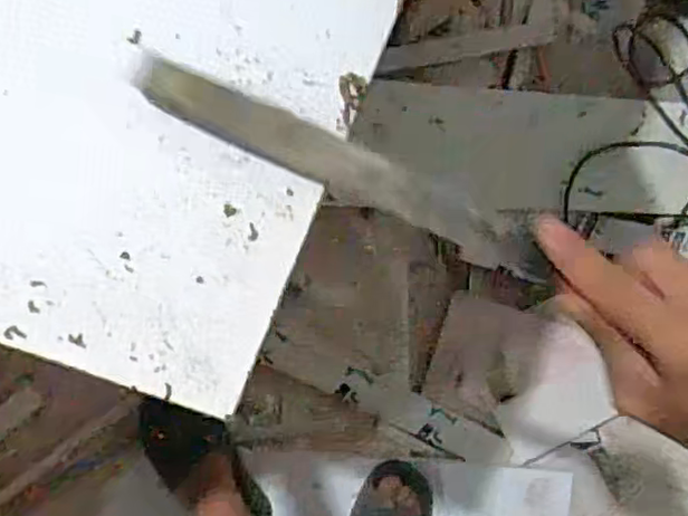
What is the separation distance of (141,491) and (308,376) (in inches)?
12.01

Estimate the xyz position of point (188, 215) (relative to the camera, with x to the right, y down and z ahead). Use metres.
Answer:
(-0.063, -0.017, 0.308)

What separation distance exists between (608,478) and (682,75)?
2.180ft

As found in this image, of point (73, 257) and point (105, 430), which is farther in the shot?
point (105, 430)

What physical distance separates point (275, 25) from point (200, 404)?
16.2cm

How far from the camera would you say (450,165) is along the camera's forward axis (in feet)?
3.62

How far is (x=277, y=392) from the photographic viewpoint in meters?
1.13

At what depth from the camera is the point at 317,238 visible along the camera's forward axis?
1.11 meters

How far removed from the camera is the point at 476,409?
109.0cm

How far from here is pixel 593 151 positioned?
3.598 feet

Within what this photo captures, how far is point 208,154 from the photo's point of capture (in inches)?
12.00

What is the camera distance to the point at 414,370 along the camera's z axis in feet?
3.63

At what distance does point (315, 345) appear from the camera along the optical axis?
1126 mm

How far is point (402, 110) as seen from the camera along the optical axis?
3.522 feet

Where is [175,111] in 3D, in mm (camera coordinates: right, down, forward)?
(-66, -59, 301)

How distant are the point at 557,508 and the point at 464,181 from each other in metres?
0.54

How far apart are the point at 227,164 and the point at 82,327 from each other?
8.9 centimetres

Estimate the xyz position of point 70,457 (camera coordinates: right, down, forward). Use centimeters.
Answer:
(-40.6, 30.5, 114.1)

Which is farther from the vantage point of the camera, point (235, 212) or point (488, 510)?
point (488, 510)

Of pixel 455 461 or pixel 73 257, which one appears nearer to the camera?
pixel 73 257

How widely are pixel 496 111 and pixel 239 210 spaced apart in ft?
2.81
